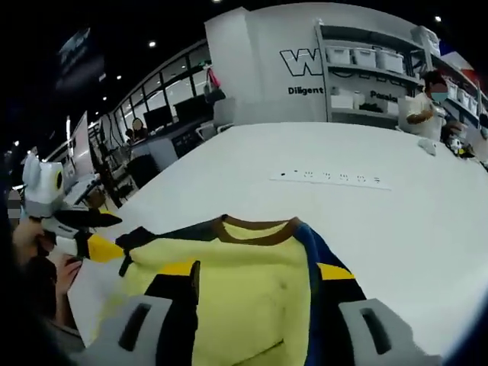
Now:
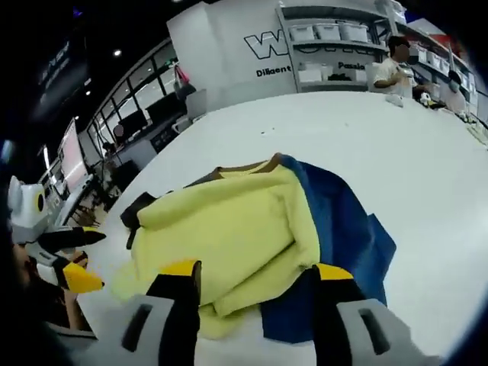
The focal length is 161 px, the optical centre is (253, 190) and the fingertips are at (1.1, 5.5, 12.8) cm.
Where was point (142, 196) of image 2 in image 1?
[137, 230]
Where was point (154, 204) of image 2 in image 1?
[147, 247]
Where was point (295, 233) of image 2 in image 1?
[286, 336]
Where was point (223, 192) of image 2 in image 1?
[220, 258]
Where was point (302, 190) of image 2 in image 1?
[308, 282]
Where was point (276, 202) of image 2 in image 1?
[277, 289]
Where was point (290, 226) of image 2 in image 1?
[284, 324]
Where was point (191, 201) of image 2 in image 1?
[184, 257]
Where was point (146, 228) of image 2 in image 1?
[138, 265]
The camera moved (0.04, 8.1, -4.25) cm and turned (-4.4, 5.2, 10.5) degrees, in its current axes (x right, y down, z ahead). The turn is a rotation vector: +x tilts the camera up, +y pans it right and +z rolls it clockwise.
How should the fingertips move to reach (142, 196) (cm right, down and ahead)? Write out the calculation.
Same point in image 1: (137, 230)
Lens distortion: too large to triangulate
Depth ≈ 24.6 cm
Right of the camera ≈ -20.5 cm
Down from the camera ≈ 1.0 cm
Offset = (right, down, depth) − fingertips = (-20.5, 1.0, 24.6) − (1.1, 5.5, 12.8) = (-21.6, -4.5, 11.8) cm
Between the fingers? no
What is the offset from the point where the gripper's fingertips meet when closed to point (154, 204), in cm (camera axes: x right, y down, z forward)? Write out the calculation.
Same point in image 1: (147, 247)
Lens distortion: too large to triangulate
Depth ≈ 23.4 cm
Right of the camera ≈ -16.7 cm
Down from the camera ≈ 2.3 cm
Offset = (right, down, depth) − fingertips = (-16.7, 2.3, 23.4) − (1.1, 5.5, 12.8) = (-17.8, -3.2, 10.6) cm
Between the fingers? no
